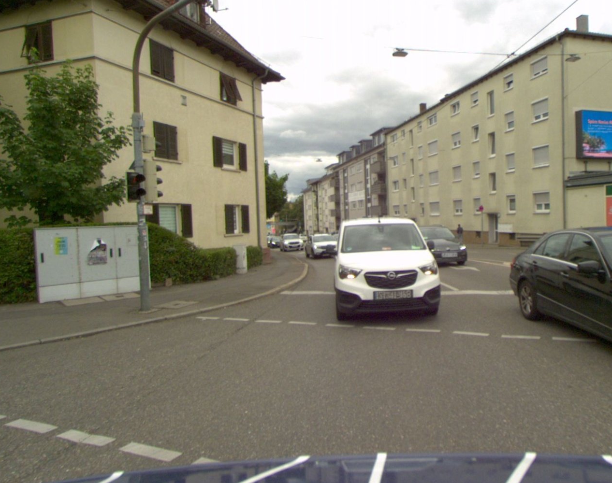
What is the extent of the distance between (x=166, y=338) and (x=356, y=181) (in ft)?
208

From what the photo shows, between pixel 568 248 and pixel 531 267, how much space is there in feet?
2.93

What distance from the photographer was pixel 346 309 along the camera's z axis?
692 cm

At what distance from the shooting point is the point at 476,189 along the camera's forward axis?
109 feet

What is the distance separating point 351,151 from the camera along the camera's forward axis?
7527 centimetres

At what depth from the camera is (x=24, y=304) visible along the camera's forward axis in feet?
36.8

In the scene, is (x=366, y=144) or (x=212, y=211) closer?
(x=212, y=211)

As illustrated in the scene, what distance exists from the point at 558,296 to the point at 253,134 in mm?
18594

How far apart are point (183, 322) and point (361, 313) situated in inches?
153

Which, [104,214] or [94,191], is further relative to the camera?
[94,191]

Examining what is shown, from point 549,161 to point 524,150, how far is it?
254 centimetres

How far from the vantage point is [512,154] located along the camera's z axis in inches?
1126

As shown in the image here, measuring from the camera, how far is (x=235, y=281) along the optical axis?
14684mm

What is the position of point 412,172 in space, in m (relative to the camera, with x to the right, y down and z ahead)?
(11.77, -7.51, 46.44)

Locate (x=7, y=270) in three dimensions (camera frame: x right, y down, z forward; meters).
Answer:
(-6.27, 0.63, 10.88)

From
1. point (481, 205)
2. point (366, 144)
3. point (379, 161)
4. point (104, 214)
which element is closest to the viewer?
point (104, 214)

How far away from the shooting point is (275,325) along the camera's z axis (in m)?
8.25

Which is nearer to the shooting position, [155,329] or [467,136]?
[155,329]

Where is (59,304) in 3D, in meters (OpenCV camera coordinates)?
(-5.45, 1.43, 11.26)

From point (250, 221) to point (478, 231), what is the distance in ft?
66.9

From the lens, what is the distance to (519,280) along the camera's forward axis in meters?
6.61

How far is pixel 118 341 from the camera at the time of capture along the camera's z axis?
793 centimetres

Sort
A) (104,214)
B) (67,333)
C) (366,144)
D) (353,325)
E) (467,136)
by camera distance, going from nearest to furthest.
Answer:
(353,325) < (67,333) < (104,214) < (467,136) < (366,144)
